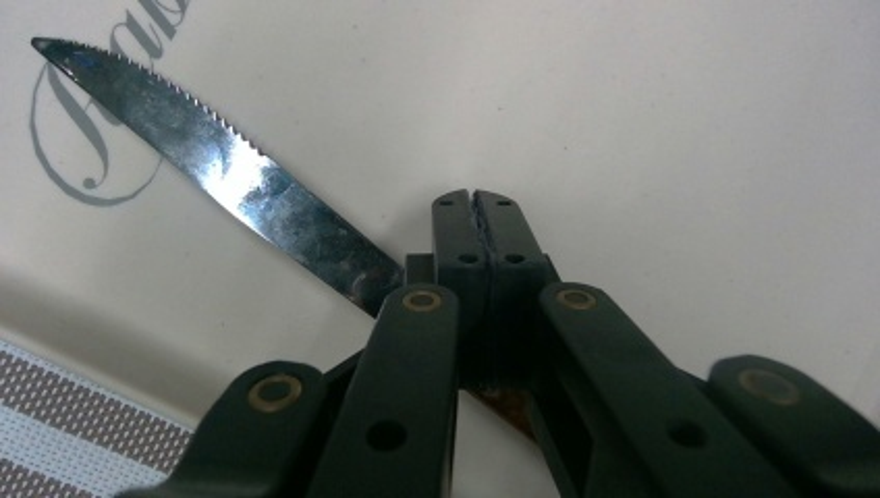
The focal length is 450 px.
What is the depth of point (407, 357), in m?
0.061
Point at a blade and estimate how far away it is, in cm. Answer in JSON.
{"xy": [248, 183], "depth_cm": 9.7}
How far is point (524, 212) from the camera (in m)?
0.106
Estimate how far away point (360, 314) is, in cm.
9.6
